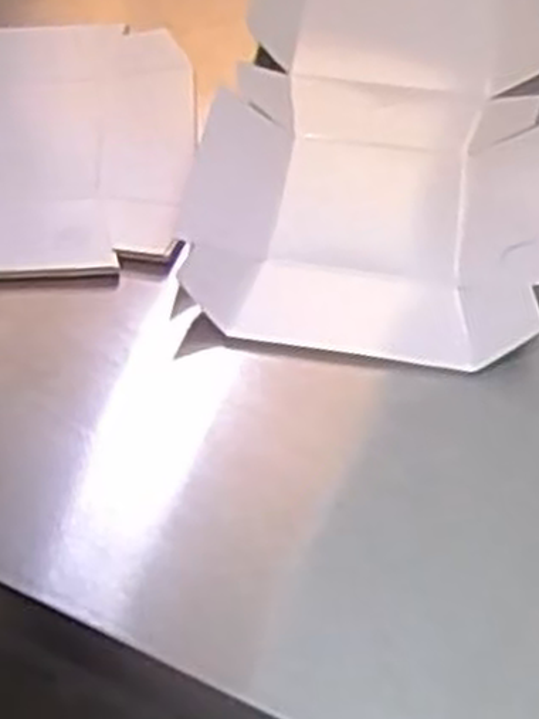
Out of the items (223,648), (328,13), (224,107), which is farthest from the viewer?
(328,13)

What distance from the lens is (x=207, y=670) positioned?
0.412 metres

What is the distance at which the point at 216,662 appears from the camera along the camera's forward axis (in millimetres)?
413

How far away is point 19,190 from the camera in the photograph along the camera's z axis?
62.7cm

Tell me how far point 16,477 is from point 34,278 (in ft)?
0.340

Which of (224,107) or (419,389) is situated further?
(224,107)

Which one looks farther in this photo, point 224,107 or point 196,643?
point 224,107

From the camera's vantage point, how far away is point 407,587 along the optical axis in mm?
432

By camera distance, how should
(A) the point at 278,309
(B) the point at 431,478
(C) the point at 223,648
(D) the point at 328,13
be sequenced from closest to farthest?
(C) the point at 223,648
(B) the point at 431,478
(A) the point at 278,309
(D) the point at 328,13

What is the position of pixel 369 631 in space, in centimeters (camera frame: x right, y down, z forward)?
(3.6, 9.7, 42.0)

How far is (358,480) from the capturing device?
1.513 ft

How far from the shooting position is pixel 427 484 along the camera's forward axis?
18.10 inches

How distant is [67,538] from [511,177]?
0.272 m

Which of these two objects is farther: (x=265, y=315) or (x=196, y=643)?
(x=265, y=315)

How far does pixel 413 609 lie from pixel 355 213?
249 mm

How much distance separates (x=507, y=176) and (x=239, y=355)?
0.166 metres

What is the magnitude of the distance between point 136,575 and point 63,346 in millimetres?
114

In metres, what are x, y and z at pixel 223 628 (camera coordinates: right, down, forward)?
(-0.017, 0.096, 0.421)

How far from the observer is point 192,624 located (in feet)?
1.382

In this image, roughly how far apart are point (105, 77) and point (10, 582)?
29.8 cm

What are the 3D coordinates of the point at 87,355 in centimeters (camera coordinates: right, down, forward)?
(-8.0, -0.2, 49.4)

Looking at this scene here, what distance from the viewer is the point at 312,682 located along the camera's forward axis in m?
0.409

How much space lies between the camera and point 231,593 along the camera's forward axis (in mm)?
429
